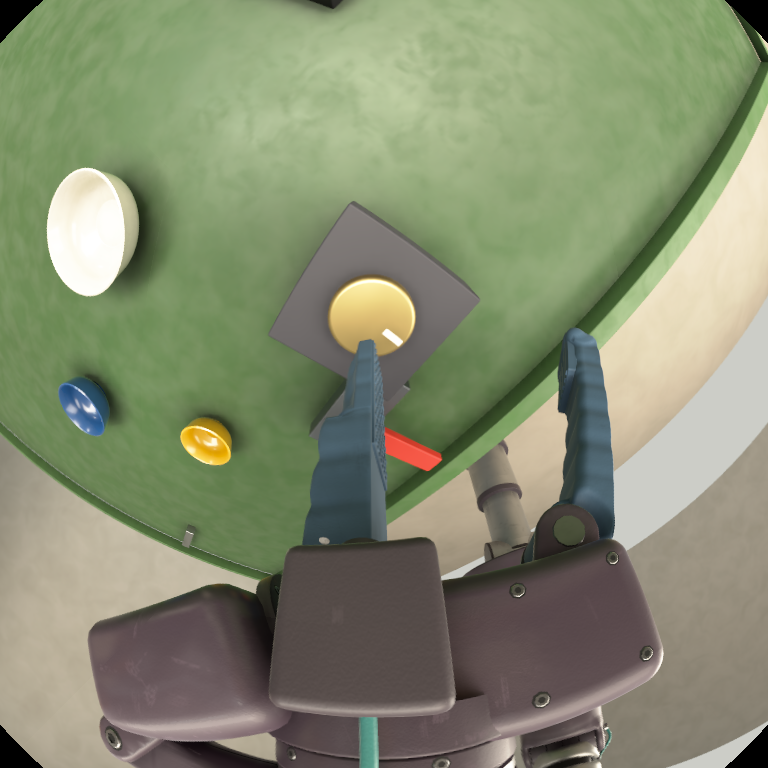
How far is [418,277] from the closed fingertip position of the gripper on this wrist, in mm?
78

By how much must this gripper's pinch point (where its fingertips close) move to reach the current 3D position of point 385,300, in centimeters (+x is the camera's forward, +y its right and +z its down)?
(2.5, 0.4, -4.9)

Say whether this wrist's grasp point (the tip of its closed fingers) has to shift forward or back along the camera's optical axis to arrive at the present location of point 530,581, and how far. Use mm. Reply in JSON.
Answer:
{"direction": "back", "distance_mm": 145}

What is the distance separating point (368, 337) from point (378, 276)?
5.0 centimetres

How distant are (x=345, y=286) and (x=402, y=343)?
66 millimetres

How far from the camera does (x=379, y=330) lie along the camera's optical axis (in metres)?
0.243

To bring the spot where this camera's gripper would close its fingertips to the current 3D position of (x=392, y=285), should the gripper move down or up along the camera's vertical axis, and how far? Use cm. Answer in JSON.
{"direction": "up", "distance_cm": 5.8}

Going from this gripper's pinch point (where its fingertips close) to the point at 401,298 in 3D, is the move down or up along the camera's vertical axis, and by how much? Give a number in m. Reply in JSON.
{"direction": "up", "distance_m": 0.050}

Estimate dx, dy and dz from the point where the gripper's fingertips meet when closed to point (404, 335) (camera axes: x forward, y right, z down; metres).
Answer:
(0.043, 0.020, -0.024)

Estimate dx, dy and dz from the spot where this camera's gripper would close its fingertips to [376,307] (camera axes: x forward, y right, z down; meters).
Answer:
(0.028, -0.003, -0.044)

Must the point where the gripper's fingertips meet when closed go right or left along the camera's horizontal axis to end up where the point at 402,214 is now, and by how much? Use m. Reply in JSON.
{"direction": "right", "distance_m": 0.021}

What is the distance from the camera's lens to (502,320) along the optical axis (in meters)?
0.333

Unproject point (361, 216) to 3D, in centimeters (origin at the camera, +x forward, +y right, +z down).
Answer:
(19.8, -1.6, -12.0)

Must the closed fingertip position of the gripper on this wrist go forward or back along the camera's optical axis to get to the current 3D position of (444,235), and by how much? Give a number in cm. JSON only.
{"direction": "forward", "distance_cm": 7.3}

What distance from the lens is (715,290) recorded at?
109.1 cm

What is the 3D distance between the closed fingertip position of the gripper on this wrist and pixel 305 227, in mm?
166

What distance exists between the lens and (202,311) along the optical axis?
12.10 inches

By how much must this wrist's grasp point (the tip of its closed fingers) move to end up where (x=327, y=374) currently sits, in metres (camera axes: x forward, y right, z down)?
(0.164, -0.065, 0.003)

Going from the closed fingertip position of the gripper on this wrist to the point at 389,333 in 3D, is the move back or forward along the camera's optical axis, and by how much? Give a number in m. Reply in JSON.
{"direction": "forward", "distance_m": 0.039}

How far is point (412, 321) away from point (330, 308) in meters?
0.065
